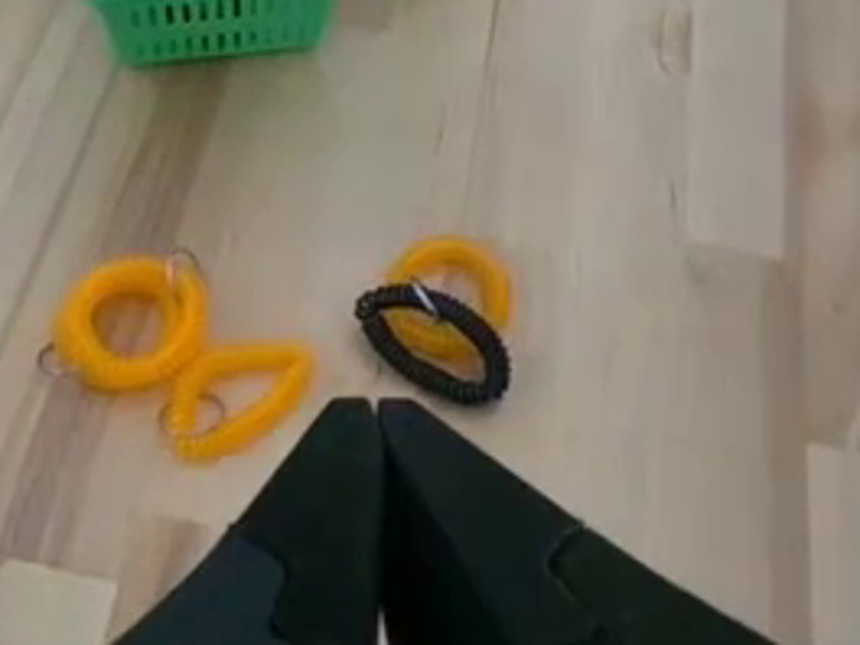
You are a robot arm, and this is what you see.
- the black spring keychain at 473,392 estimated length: 0.062 m
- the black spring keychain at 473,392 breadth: 0.035 m
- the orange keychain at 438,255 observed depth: 0.422 m
